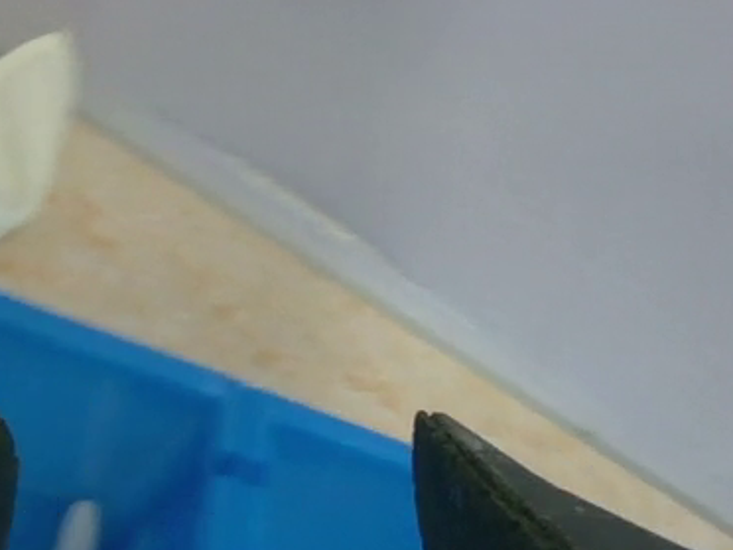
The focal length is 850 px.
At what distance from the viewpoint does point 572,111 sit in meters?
0.50

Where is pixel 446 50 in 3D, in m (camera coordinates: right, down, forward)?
(0.041, -0.124, 0.493)

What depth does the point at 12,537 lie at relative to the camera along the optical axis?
340 millimetres

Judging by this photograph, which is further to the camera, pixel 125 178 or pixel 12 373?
pixel 125 178

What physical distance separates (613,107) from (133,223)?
0.905ft

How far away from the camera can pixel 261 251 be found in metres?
0.54

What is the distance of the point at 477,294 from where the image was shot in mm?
595

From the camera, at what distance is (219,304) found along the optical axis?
49.5cm

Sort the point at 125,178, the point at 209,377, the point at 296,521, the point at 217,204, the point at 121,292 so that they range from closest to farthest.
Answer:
the point at 209,377, the point at 296,521, the point at 121,292, the point at 125,178, the point at 217,204

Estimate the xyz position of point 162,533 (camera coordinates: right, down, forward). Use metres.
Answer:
(-0.078, 0.099, 0.312)

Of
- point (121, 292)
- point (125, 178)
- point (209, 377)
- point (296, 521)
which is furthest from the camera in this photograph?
point (125, 178)

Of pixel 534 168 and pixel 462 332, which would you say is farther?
pixel 462 332

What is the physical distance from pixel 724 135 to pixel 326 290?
23.8 cm

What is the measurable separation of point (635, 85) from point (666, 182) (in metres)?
0.06

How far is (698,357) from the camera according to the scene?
596mm

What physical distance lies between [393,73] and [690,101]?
15.7 cm

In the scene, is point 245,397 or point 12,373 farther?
point 245,397

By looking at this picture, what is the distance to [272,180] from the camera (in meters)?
0.57

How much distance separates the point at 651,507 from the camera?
618 millimetres

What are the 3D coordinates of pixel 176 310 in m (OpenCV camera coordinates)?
(-0.109, 0.020, 0.473)

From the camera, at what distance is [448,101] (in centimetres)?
51.2

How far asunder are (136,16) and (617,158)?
11.52 inches

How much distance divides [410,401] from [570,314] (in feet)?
0.42
